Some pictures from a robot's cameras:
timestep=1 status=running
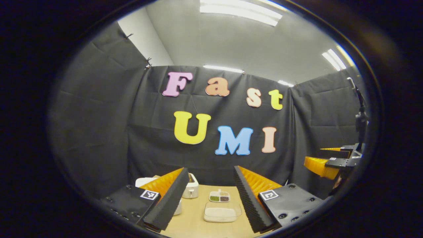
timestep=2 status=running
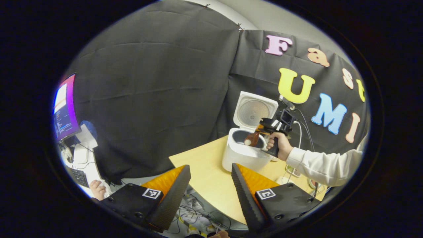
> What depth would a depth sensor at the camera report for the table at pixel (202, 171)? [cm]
The distance from the camera to the table at pixel (202, 171) comes out to 50.9cm.
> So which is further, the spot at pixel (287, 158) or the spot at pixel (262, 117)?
Given the spot at pixel (287, 158) and the spot at pixel (262, 117), the farther one from the lens is the spot at pixel (262, 117).
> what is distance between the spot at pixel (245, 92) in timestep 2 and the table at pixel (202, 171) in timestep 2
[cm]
The distance of the spot at pixel (245, 92) in timestep 2 from the table at pixel (202, 171) in timestep 2 is about 57.7cm.
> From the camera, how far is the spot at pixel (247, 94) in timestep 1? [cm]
The camera is separated from the spot at pixel (247, 94) in timestep 1 by 104.9cm.
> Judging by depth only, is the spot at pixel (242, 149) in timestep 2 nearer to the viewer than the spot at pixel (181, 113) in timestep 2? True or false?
true
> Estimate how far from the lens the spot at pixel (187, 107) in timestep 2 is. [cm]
From the lens, the spot at pixel (187, 107) in timestep 2 is about 93.9cm away.
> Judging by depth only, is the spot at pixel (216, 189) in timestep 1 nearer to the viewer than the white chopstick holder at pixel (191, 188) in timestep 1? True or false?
false
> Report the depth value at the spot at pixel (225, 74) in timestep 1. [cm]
The z-distance from the camera to the spot at pixel (225, 74) in timestep 1 is 110.5cm.
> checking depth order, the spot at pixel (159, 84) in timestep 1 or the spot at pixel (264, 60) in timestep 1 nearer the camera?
Between the spot at pixel (159, 84) in timestep 1 and the spot at pixel (264, 60) in timestep 1, the one that comes first in depth is the spot at pixel (159, 84) in timestep 1.
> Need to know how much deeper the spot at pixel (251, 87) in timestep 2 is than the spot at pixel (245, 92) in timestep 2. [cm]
The range offset of the spot at pixel (251, 87) in timestep 2 beyond the spot at pixel (245, 92) in timestep 2 is 40.3cm.
